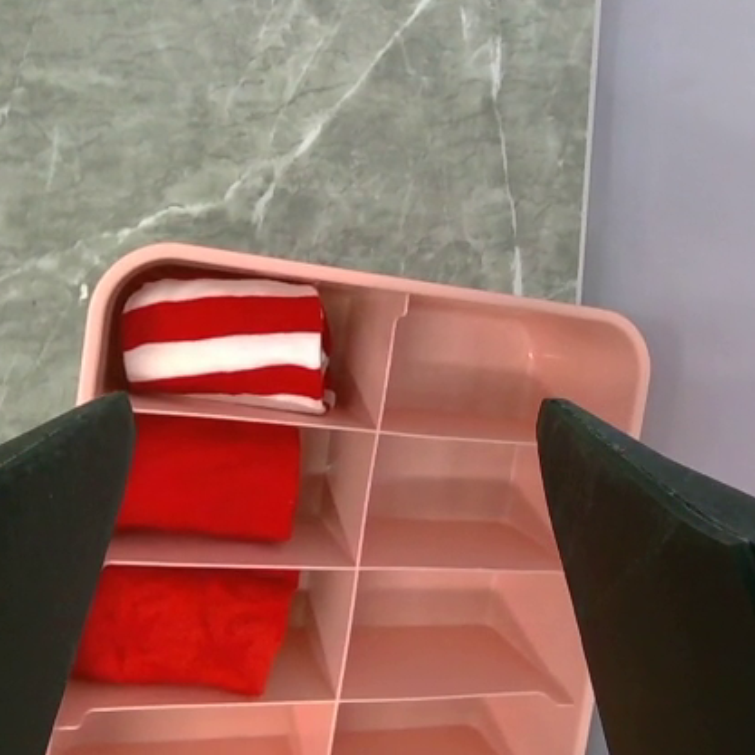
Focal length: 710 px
Compared with the jaws, is the pink tray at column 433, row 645 on the left or the right? -> right
How far ahead of the fingertips is the pink tray, measured along the gripper's pointing direction? -> roughly 2.3 centimetres
